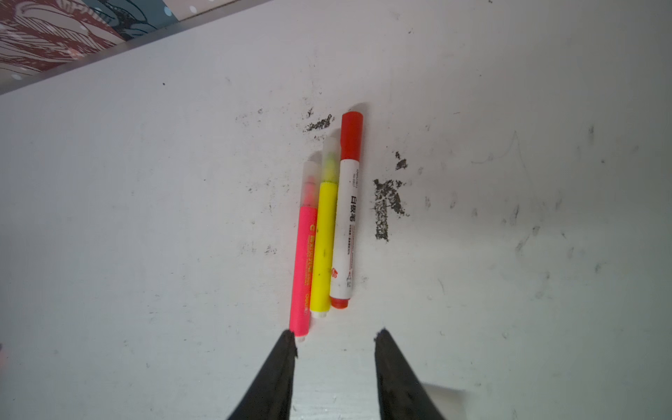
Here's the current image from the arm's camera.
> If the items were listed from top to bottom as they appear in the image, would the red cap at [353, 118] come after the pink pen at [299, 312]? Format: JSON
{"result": "no"}
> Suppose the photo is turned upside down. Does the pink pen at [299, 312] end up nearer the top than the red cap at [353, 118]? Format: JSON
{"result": "yes"}
